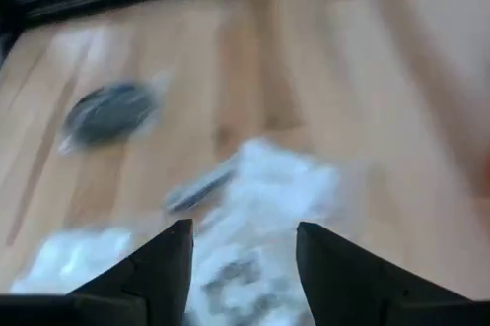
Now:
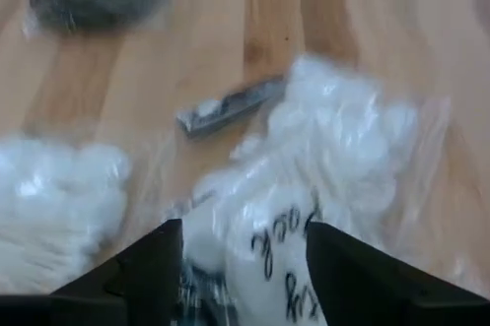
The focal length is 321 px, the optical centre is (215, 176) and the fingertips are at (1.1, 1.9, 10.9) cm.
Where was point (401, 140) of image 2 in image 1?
[324, 197]
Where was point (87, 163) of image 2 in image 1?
[105, 243]
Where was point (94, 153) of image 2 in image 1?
[110, 234]
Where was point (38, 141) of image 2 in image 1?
[74, 232]
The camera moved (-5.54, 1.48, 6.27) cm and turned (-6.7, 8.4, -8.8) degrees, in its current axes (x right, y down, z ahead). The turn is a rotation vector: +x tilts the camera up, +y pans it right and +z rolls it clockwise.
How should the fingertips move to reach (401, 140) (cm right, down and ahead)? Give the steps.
Same point in image 1: (324, 197)
Lens distortion: small
With the camera's turn undone = (324, 197) rotated by (6.7, -8.4, 8.8) degrees = (272, 172)
Parallax in x = 272 - 401 = -129 px
Pixels from centre = 272 - 215 = 57 px
Depth = (focal length * move right - pixels from centre * move ahead) / parallax = (321 * (-5.54) - 57 * 6.27) / (-129) = (-1778.34 - 357.39) / (-129) = -2135.73 / (-129) = 16.6 cm
Right of the camera = (x - centre x) * depth / focal length = (401 - 215) * 16.6 / 321 = 9.6 cm
Down from the camera = (y - centre y) * depth / focal length = (140 - 176) * 16.6 / 321 = -1.9 cm
Offset = (right, down, depth) - fingertips = (9.6, -1.9, 16.6) - (1.1, 1.9, 10.9) = (8.5, -3.8, 5.7) cm
Would the fingertips close on that exact spot? no
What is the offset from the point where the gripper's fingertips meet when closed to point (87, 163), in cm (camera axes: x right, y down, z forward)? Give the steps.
Same point in image 1: (105, 243)
Lens distortion: small
With the camera's turn undone = (105, 243) rotated by (6.7, -8.4, 8.8) degrees = (45, 186)
Parallax in x = 45 - 87 = -42 px
Pixels from centre = 45 - 215 = -170 px
Depth = (focal length * move right - pixels from centre * move ahead) / parallax = (321 * (-5.54) - (-170) * 6.27) / (-42) = (-1778.34 - (-1065.9)) / (-42) = -712.44 / (-42) = 17.0 cm
Right of the camera = (x - centre x) * depth / focal length = (87 - 215) * 17.0 / 321 = -6.8 cm
Down from the camera = (y - centre y) * depth / focal length = (163 - 176) * 17.0 / 321 = -0.7 cm
Offset = (right, down, depth) - fingertips = (-6.8, -0.7, 17.0) - (1.1, 1.9, 10.9) = (-7.9, -2.6, 6.1) cm
Would the fingertips close on that exact spot? no
